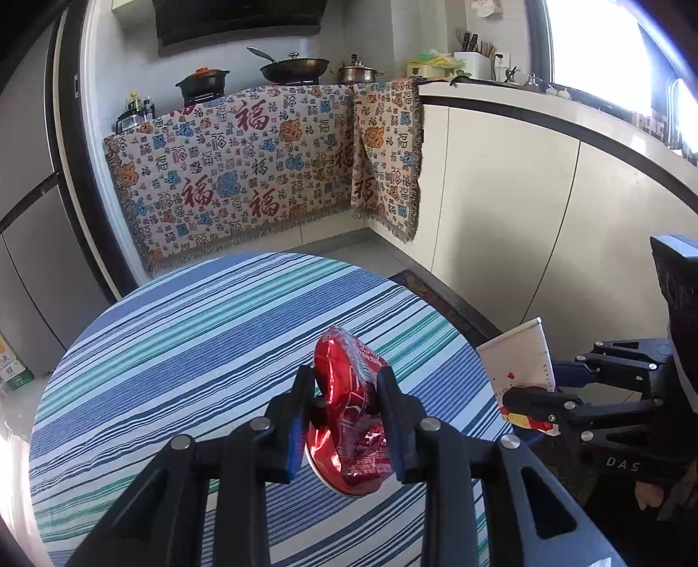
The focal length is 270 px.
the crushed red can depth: 0.098 m
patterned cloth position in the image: (244,166)
